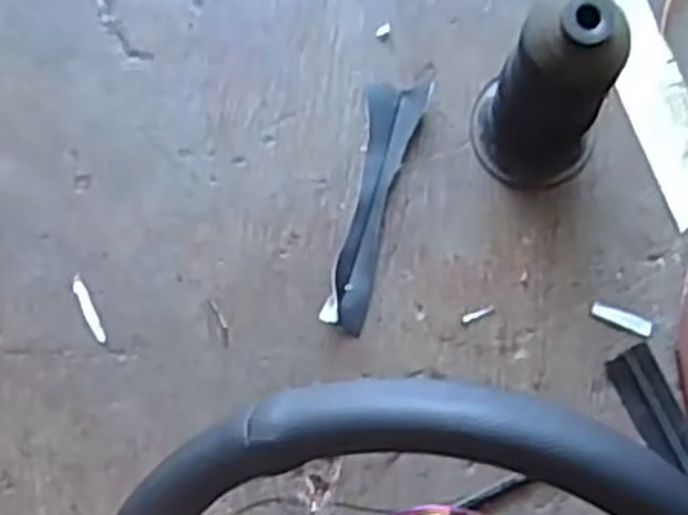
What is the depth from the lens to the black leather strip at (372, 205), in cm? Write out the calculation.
Opposite edges: (415, 83), (341, 333)
Actual size across the view ≈ 16.6 cm
Size in pixels = √((415 − 341)² + (333 − 83)²) = 261 px
Focal length ≈ 870 px
Depth = focal length × actual size / size in pixels = 870 × 16.6 / 261 = 55.3 cm
